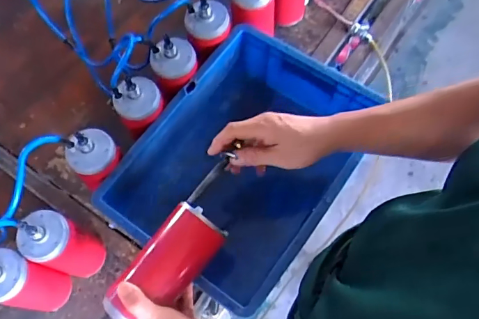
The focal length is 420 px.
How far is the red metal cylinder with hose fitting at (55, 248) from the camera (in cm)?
66.9
